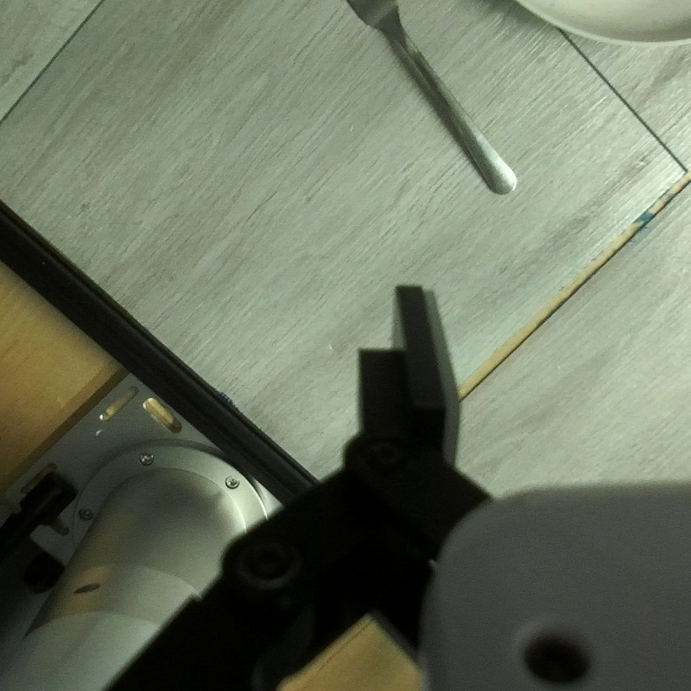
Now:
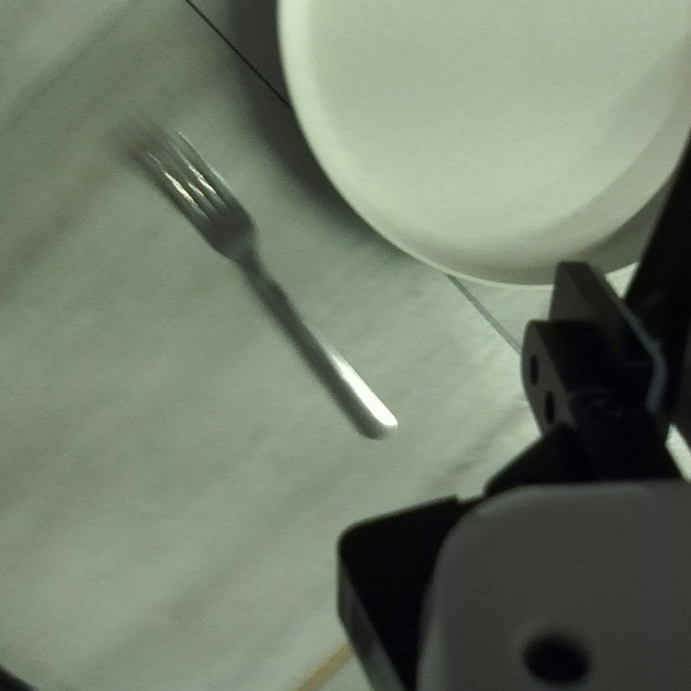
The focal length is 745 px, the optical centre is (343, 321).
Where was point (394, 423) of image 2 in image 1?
[517, 181]
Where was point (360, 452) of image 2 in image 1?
[488, 205]
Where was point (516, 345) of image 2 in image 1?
[636, 110]
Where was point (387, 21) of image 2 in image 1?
out of view
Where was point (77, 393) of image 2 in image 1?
[251, 149]
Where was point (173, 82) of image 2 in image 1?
out of view
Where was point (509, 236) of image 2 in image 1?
[630, 2]
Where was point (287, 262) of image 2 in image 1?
[426, 31]
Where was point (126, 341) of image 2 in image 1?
[290, 103]
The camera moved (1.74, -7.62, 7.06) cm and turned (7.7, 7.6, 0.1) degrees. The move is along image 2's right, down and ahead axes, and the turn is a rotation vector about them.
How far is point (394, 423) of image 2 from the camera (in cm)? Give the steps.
In image 1: (517, 181)
Lens distortion: small
Without the rotation = (517, 181) rotated by (-7.7, -7.6, -0.1) degrees = (413, 285)
Shift in y = 285 - 423 = -138 px
Pixels from centre = 285 - 321 = -36 px
Depth = (focal length * move down - pixels from centre * move ahead) / shift = (745 * (-7.62) - (-36) * 7.06) / (-138) = (-5676.9 - (-254.16)) / (-138) = -5422.74 / (-138) = 39.3 cm
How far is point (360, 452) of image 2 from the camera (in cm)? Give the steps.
In image 1: (488, 205)
Lens distortion: small
Without the rotation = (488, 205) rotated by (-7.7, -7.6, -0.1) degrees = (386, 307)
Shift in y = 307 - 452 = -145 px
Pixels from centre = 307 - 321 = -14 px
Depth = (focal length * move down - pixels from centre * move ahead) / shift = (745 * (-7.62) - (-14) * 7.06) / (-145) = (-5676.9 - (-98.84)) / (-145) = -5578.06 / (-145) = 38.5 cm
